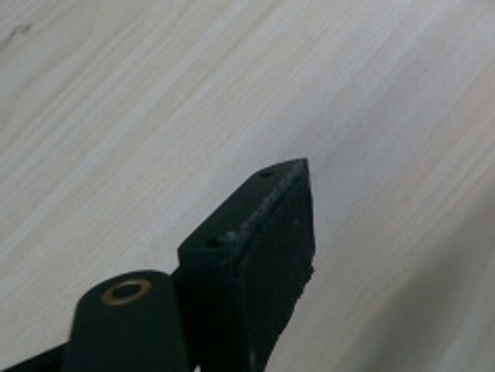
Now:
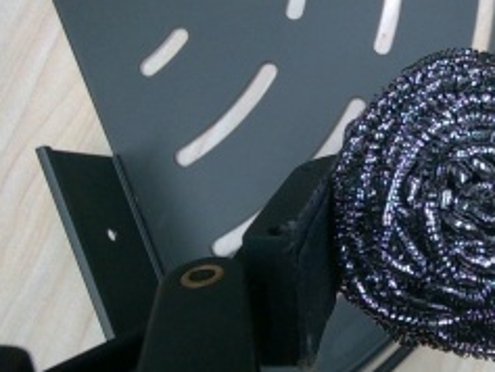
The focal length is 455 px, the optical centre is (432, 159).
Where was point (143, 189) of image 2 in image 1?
out of view
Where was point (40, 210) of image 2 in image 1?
out of view
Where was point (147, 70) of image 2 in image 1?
out of view
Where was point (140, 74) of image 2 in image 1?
out of view
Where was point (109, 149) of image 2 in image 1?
out of view
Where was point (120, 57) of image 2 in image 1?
out of view
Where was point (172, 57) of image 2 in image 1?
out of view
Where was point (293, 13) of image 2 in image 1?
out of view
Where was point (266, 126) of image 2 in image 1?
out of view
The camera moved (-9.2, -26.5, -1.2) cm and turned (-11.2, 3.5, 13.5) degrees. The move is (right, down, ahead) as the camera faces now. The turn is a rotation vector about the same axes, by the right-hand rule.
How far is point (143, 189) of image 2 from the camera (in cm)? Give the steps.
In image 1: out of view, so can't triangulate
Depth: about 18.7 cm
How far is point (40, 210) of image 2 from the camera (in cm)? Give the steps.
In image 1: out of view, so can't triangulate
Depth: about 18.6 cm
